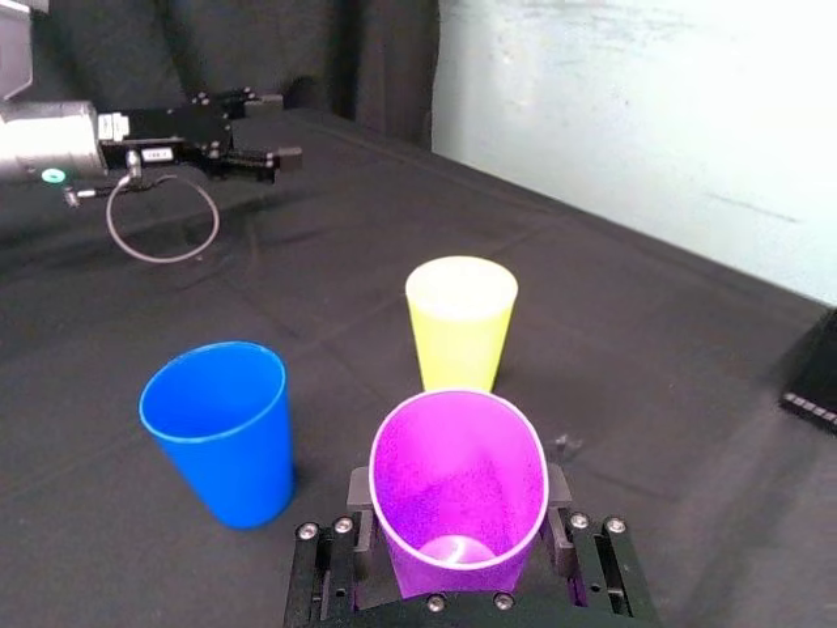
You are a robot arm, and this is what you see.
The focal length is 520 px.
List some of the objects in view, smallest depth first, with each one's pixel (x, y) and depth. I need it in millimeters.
1. blue cup: [220, 412]; 275 mm
2. yellow cup: [461, 308]; 281 mm

